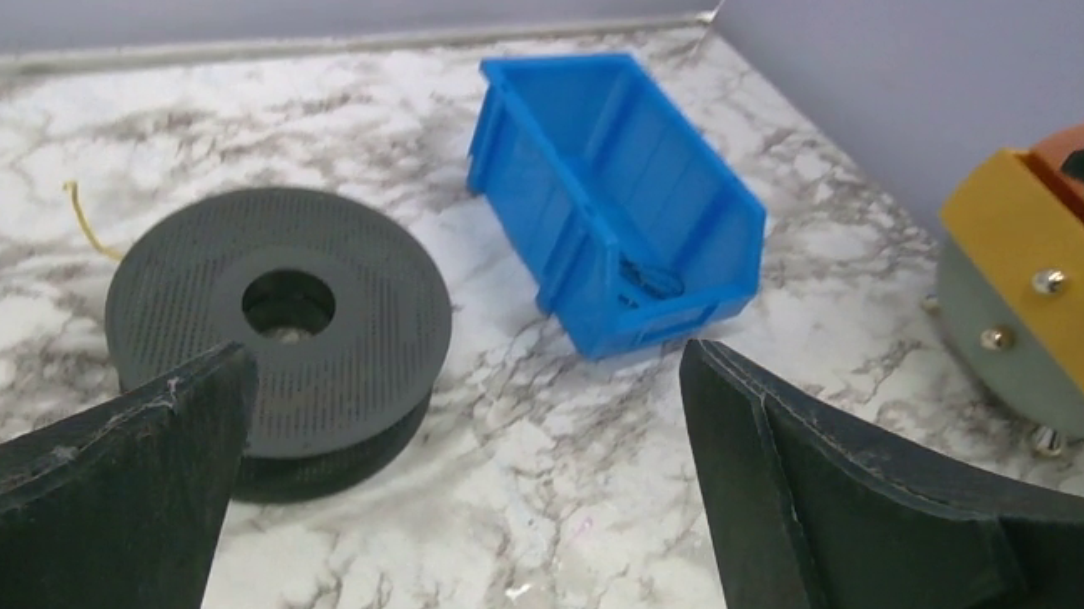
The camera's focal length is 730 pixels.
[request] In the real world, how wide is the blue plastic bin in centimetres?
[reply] about 17.8 centimetres
